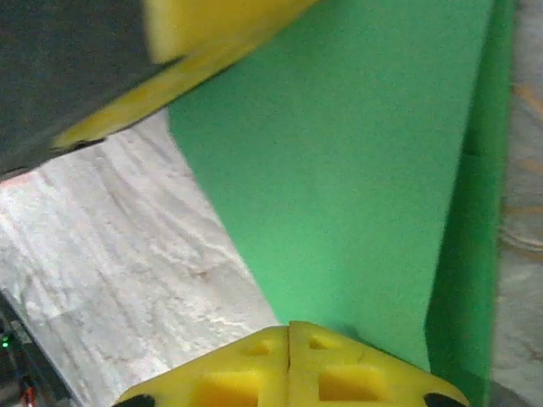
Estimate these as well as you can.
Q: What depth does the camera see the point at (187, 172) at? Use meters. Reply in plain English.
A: The z-distance from the camera to the point at (187, 172) is 0.140m.
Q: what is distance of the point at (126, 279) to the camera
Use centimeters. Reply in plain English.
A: Along the camera's viewing axis, the point at (126, 279) is 20.2cm out.
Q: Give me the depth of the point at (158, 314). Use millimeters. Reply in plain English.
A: From where the picture was taken, the point at (158, 314) is about 184mm away.
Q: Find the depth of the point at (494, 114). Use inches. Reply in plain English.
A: The point at (494, 114) sits 2.6in from the camera.
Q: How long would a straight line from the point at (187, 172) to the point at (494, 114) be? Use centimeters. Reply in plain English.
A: Straight-line distance, the point at (187, 172) to the point at (494, 114): 9.6cm.
